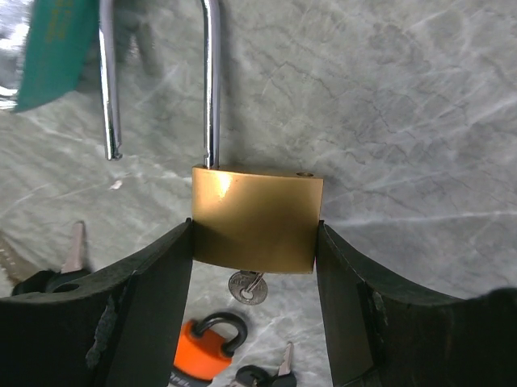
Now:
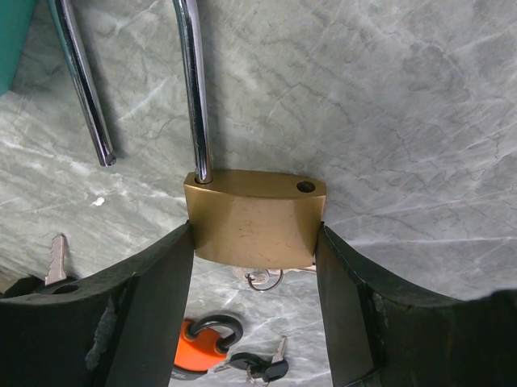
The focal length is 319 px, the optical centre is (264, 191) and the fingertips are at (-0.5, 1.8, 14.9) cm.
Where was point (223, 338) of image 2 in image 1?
[228, 342]
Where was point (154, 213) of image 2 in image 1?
[165, 195]
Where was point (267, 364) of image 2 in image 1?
[274, 378]
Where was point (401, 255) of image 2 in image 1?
[397, 237]
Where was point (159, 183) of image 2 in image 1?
[170, 163]
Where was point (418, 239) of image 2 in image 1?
[409, 217]
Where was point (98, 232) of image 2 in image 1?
[114, 218]
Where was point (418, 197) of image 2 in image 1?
[403, 170]
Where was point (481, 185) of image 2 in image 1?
[459, 154]
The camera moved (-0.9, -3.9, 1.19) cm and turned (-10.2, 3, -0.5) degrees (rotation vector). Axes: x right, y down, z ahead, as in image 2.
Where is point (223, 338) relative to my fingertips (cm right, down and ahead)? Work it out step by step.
Same point in image 1: (228, 342)
Lens distortion: small
Without the rotation = (228, 342) rotated by (10.2, -3, 0.5) degrees = (213, 278)
Parallax in y = 278 - 338 = -60 px
Pixels from centre = 278 - 191 = 87 px
Depth = (focal length * move down - pixels from centre * move ahead) / parallax = (319 * (-3.9) - 87 * 1.19) / (-60) = (-1244.1 - 103.53) / (-60) = -1347.63 / (-60) = 22.5 cm
Right of the camera = (x - centre x) * depth / focal length = (223 - 264) * 22.5 / 319 = -2.9 cm
Down from the camera = (y - centre y) * depth / focal length = (338 - 191) * 22.5 / 319 = 10.4 cm
Offset = (right, down, depth) - fingertips = (-2.9, 10.4, 22.5) - (-0.5, 1.8, 14.9) = (-2.4, 8.6, 7.6) cm
If I closed now, would that point be between the fingertips? no
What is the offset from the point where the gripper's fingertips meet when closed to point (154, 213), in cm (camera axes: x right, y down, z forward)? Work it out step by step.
Same point in image 1: (165, 195)
Lens distortion: small
Without the rotation = (165, 195) rotated by (10.2, -3, 0.5) degrees = (145, 136)
Parallax in y = 136 - 213 = -77 px
Pixels from centre = 136 - 191 = -55 px
Depth = (focal length * move down - pixels from centre * move ahead) / parallax = (319 * (-3.9) - (-55) * 1.19) / (-77) = (-1244.1 - (-65.45)) / (-77) = -1178.65 / (-77) = 15.3 cm
Right of the camera = (x - centre x) * depth / focal length = (154 - 264) * 15.3 / 319 = -5.3 cm
Down from the camera = (y - centre y) * depth / focal length = (213 - 191) * 15.3 / 319 = 1.1 cm
Offset = (right, down, depth) - fingertips = (-5.3, 1.1, 15.3) - (-0.5, 1.8, 14.9) = (-4.8, -0.7, 0.4) cm
If I closed now, would that point be between the fingertips? maybe
